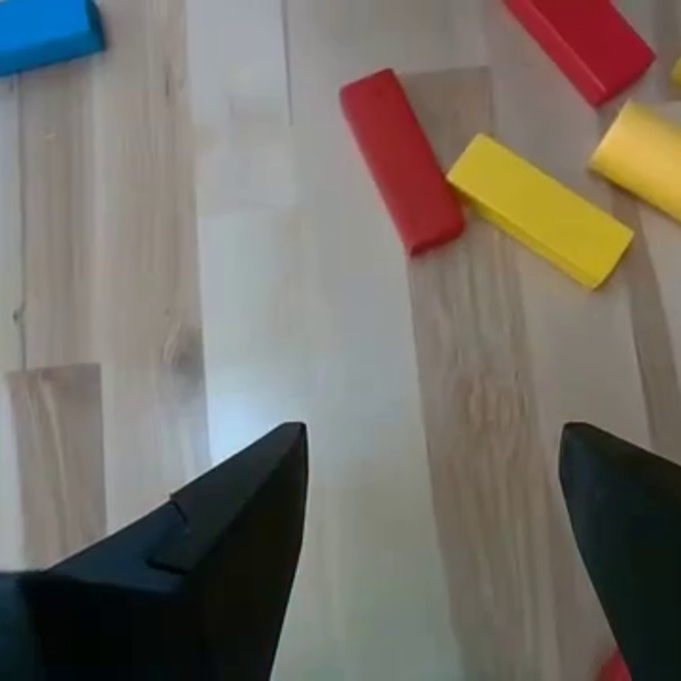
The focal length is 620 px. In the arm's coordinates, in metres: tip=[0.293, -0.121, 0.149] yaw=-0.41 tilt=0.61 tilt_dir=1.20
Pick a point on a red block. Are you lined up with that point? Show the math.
Red block: at (419, 197)
Spot straight below the gripper: (415, 485)
Error right in the picture ≈ 0.002 m
Error up in the picture ≈ 0.112 m
Picture right, in the arm's axes = (cos(yaw), sin(yaw)) = (cos(-0.41), sin(-0.41)) = (0.917, -0.399)
Picture up, in the arm's axes = (-sin(yaw), cos(yaw)) = (0.399, 0.917)
Move = error right × picture right + error up × picture up = 0.002 × (0.917, -0.399) + 0.112 × (0.399, 0.917) = (0.047, 0.102) m
New position = tip + move = (0.293, -0.121) + (0.047, 0.102) = (0.340, -0.019) m
Distance to move = √(0.047² + 0.102²) = 0.112 m
Lined up (within 0.02 m)? 0.112 ≥ 0.02, so no
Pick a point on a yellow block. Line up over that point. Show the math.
Yellow block: at (528, 205)
Spot straight below the gripper: (415, 485)
Error right in the picture ≈ 0.046 m
Error up in the picture ≈ 0.108 m
Picture right, in the arm's axes = (cos(yaw), sin(yaw)) = (cos(-0.41), sin(-0.41)) = (0.917, -0.399)
Picture up, in the arm's axes = (-sin(yaw), cos(yaw)) = (0.399, 0.917)
Move = error right × picture right + error up × picture up = 0.046 × (0.917, -0.399) + 0.108 × (0.399, 0.917) = (0.085, 0.081) m
New position = tip + move = (0.293, -0.121) + (0.085, 0.081) = (0.378, -0.040) m
Distance to move = √(0.085² + 0.081²) = 0.117 m
Lined up already (within 0.02 m)? 0.117 ≥ 0.02, so no
